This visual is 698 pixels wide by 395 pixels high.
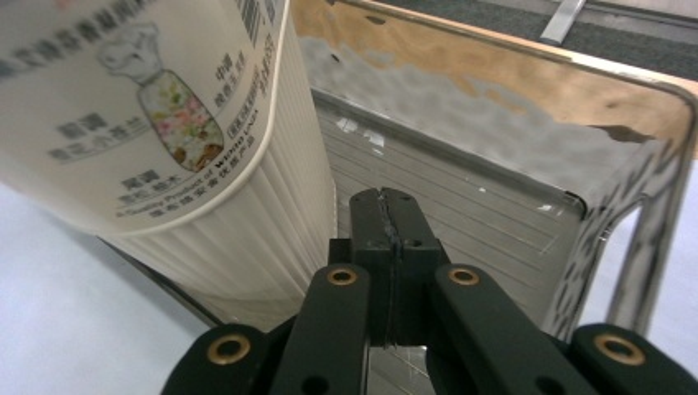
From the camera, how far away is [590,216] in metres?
0.177

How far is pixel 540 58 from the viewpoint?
149mm

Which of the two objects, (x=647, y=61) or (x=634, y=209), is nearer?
(x=634, y=209)

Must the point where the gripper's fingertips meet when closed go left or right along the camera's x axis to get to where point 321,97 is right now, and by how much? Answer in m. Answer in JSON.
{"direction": "left", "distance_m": 0.027}

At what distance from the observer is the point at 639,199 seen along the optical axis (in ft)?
0.419

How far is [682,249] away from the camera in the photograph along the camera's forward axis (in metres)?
0.171

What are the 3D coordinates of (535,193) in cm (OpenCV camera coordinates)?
(10.1, -0.2, 19.3)

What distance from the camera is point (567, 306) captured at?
5.78 inches

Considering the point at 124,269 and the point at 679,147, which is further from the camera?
the point at 124,269

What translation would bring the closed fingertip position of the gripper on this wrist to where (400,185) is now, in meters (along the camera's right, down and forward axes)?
(0.021, -0.013, 0.094)

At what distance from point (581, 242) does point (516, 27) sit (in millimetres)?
1308

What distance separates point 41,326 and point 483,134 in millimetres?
256

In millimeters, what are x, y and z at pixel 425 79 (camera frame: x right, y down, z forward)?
(41, -62, 189)

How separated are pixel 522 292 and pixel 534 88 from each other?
0.095m

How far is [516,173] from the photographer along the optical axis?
0.656 feet

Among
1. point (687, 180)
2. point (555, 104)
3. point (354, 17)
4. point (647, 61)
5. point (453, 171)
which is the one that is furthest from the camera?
point (647, 61)

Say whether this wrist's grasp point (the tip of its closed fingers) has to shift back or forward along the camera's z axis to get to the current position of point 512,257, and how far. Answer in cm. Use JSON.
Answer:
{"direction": "forward", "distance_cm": 6.6}

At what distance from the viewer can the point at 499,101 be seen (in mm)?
174

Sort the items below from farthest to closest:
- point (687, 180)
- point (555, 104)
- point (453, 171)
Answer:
point (453, 171)
point (555, 104)
point (687, 180)

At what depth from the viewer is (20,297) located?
197 millimetres

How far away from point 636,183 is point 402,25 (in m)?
0.120

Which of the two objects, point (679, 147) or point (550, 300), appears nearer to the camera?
point (679, 147)

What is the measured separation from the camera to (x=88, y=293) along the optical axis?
7.61 inches

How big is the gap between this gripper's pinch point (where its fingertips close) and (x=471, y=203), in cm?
10.1

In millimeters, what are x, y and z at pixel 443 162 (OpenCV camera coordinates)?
(56, -20, 210)

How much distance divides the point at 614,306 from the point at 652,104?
0.277 ft

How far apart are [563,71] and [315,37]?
133 millimetres
